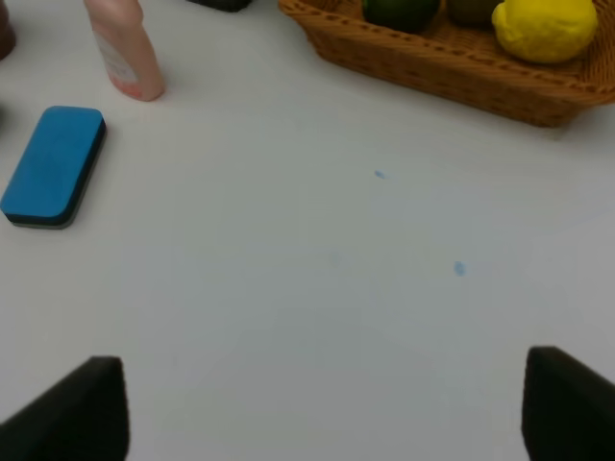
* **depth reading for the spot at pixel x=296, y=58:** 21.0 in.
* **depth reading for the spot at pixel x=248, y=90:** 20.0 in.
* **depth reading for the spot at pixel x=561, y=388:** 4.3 in.
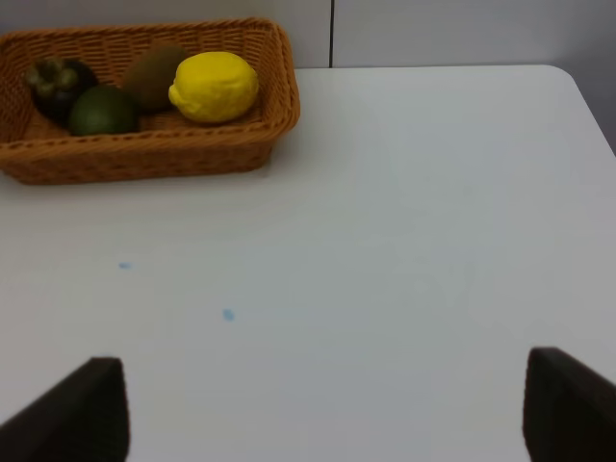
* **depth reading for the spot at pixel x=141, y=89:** 22.1 in.
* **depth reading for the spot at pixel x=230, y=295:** 18.0 in.
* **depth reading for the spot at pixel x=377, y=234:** 19.7 in.
